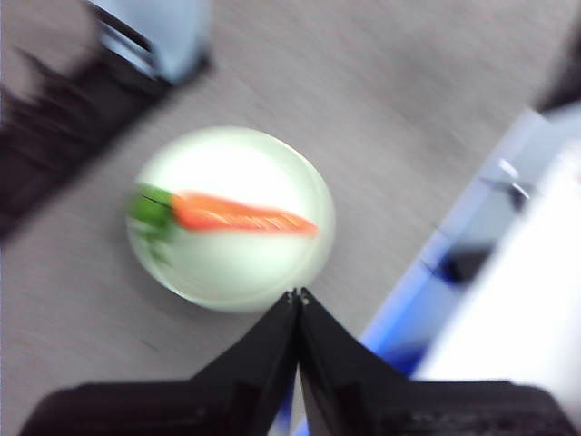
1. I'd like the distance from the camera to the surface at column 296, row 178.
45.4 centimeters.
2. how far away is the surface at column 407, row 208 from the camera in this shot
45.7 centimeters.
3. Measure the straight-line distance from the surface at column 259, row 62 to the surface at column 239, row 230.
24.7 centimeters.
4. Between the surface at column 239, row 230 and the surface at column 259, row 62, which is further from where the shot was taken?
The surface at column 259, row 62.
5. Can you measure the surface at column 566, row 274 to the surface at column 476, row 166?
15.8 centimeters.
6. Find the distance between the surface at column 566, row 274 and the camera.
37.6 centimeters.
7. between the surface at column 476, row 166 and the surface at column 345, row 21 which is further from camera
The surface at column 345, row 21.
